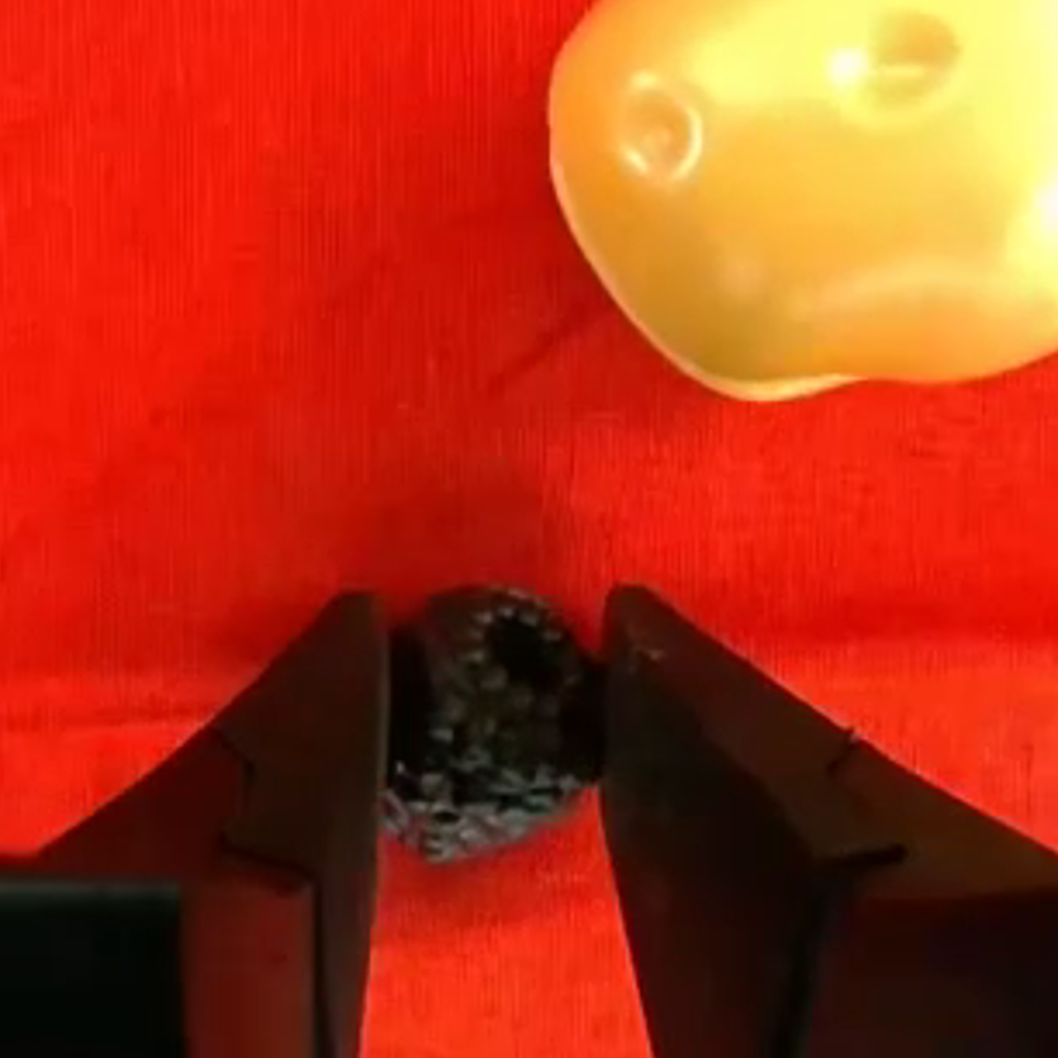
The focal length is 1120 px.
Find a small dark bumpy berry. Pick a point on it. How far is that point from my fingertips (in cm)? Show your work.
Where the fingertips would meet: at (484, 651), depth: about 11.0 cm
Small dark bumpy berry: at (496, 679), depth: about 10.1 cm
Ahead = object depth - fingertip depth = 10.1 - 11.0 = -0.9 cm
Right of the fingertips: about 0.0 cm
Down from the fingertips: about 0.1 cm
Distance = sqrt(ahead^2 + right^2 + down^2) = sqrt((-0.9)^2 + 0.0^2 + 0.1^2) = 0.9 cm
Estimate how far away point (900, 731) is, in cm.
11.8
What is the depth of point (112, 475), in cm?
11.2
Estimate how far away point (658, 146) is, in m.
0.08
